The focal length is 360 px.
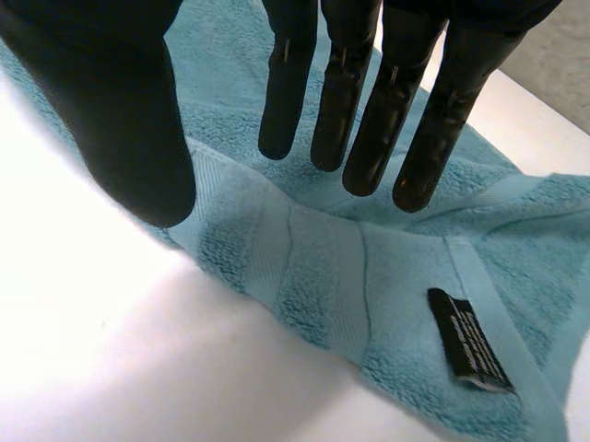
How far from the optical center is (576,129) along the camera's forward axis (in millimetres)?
511

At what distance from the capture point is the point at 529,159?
1.326 ft

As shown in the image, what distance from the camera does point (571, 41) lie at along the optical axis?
1.653 ft

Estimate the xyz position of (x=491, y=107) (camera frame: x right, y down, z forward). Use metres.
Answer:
(0.256, -0.142, 0.461)

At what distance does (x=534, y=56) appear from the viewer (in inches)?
21.26

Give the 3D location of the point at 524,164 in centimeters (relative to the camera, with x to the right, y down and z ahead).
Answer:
(25.4, -5.9, 39.4)

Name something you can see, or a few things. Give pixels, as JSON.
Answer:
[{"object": "small black label", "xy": [467, 345]}]

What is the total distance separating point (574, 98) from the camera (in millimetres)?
517

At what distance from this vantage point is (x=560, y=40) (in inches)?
20.17

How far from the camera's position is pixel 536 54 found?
53.8 centimetres

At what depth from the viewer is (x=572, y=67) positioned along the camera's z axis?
1.671ft
